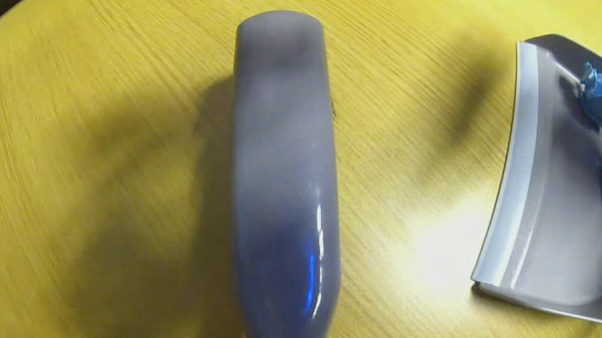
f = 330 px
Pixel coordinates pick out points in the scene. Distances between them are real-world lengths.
[INFO] distance from the spot at (182, 293) to the spot at (170, 157): 3.0 inches
[INFO] measured distance the spot at (348, 280) to the spot at (317, 209): 2.7 inches
[INFO] greater camera distance (the spot at (356, 74), the spot at (182, 293)): the spot at (356, 74)
[INFO] the spot at (23, 156)–the spot at (491, 68) distance: 12.4 inches
